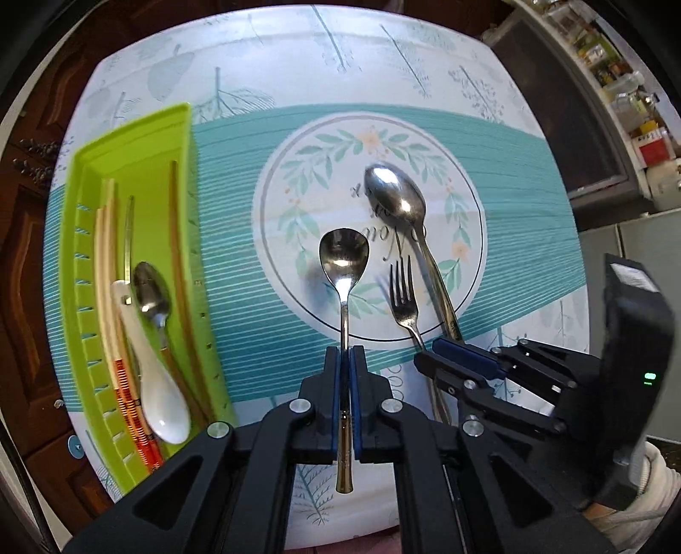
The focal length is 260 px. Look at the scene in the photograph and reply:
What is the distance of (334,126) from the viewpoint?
192 mm

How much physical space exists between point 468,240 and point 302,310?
0.509 ft

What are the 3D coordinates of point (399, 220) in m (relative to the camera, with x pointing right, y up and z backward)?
(0.047, 0.054, -0.198)

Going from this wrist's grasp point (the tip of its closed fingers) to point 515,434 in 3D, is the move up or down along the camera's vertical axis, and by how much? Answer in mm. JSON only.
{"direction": "down", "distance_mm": 38}

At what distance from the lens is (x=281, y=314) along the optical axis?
17.8cm

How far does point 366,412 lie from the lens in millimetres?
79

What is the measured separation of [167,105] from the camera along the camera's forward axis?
16.3 cm

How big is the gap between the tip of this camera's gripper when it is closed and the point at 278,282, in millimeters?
75

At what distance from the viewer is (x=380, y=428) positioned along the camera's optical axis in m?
0.073

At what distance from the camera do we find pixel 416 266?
199mm

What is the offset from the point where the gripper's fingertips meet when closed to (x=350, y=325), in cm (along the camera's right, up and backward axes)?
(0.8, 0.9, -5.6)

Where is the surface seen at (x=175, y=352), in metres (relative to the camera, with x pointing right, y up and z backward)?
(-0.117, -0.046, -0.158)

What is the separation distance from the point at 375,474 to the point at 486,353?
5.48 inches

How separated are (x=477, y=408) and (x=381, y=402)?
0.076m

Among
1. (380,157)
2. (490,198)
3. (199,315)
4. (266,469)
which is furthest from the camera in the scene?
(490,198)

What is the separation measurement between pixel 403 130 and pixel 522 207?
0.521 ft

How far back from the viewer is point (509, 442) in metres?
0.092

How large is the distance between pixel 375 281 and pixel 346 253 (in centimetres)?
5.8

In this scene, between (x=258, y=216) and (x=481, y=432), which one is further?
(x=258, y=216)

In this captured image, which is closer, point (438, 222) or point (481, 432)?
point (481, 432)

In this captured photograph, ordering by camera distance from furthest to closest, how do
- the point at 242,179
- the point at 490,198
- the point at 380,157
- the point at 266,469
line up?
1. the point at 490,198
2. the point at 380,157
3. the point at 242,179
4. the point at 266,469

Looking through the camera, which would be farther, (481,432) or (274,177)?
(274,177)

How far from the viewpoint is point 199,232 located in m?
0.168

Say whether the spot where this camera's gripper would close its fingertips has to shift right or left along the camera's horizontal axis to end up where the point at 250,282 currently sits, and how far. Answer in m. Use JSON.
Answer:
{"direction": "left", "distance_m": 0.061}

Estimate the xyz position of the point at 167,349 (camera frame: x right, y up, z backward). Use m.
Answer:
(-0.117, -0.041, -0.147)

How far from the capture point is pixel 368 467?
0.184 meters

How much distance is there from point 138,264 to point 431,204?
23.2cm
